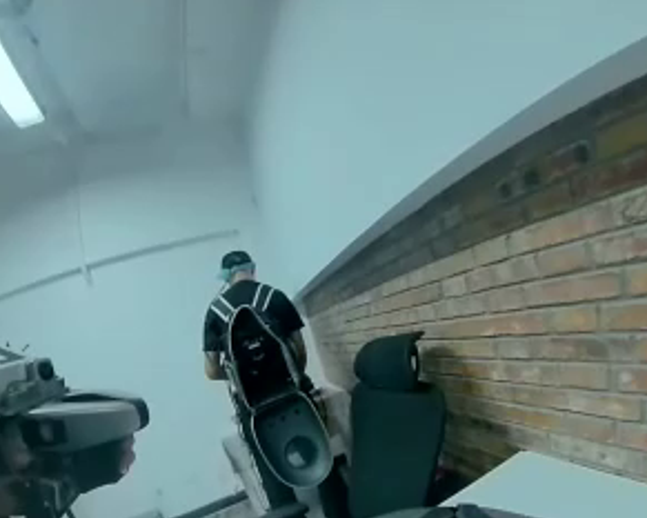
> dist the spot at 334,430 to the spot at 219,230? (in metres) No need to be exact. Format: JSON
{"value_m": 1.9}
> What is the depth value of the spot at 334,430? (in metres) No need to be exact. Format: JSON
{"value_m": 2.0}
> Looking from the camera, how much further away is the spot at 281,201 than the spot at 303,187? (in metres) No need to be exact. Format: JSON
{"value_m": 0.5}
> What distance is the spot at 219,230 from the camera at? (in metres) No need to be exact. Format: JSON
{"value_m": 3.0}
> Estimate the true distance between the spot at 281,201 and the spot at 303,187. (in metres) No need to be exact. Format: JSON
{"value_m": 0.6}
> I want the one farther from the camera, the spot at 225,130 or the spot at 568,290. Format: JSON
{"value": "spot at 225,130"}
